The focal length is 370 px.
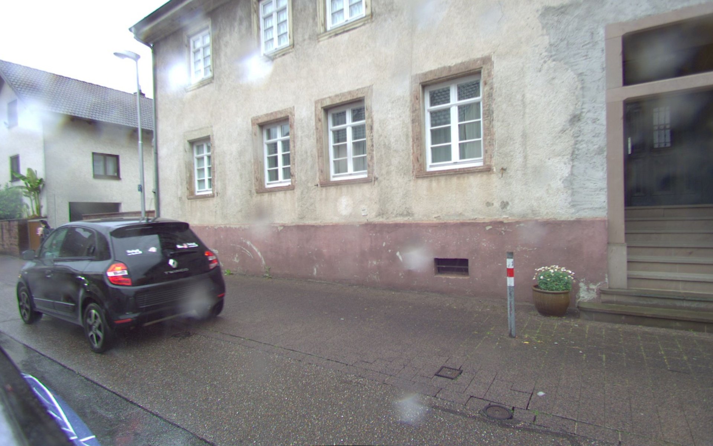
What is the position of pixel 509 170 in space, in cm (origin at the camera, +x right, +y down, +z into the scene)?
(236, -75, 551)

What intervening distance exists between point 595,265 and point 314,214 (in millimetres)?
4919

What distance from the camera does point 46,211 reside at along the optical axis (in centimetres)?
1750

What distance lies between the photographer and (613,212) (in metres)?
4.83

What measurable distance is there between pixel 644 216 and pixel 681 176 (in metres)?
0.96

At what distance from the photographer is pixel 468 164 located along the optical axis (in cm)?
602

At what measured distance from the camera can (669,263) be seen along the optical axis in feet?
15.9

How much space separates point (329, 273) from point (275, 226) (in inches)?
68.8

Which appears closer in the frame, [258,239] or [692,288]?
[692,288]

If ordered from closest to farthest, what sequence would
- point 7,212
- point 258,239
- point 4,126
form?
1. point 258,239
2. point 7,212
3. point 4,126

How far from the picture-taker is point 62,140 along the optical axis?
59.3 ft

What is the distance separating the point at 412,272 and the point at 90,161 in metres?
19.6

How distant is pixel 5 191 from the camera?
2012 cm

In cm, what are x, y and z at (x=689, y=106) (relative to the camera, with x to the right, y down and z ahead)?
(528, -175, 577)

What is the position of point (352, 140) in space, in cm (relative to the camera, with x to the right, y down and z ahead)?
(2, -156, 732)

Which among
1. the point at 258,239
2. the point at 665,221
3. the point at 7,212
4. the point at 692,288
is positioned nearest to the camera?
the point at 692,288

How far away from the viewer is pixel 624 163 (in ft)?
15.5

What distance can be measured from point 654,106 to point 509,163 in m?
2.71

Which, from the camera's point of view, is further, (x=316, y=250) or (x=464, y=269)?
(x=316, y=250)

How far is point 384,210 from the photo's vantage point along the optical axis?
6.71 m

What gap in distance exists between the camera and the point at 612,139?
480 centimetres

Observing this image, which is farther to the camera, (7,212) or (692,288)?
(7,212)

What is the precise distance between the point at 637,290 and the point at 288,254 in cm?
603
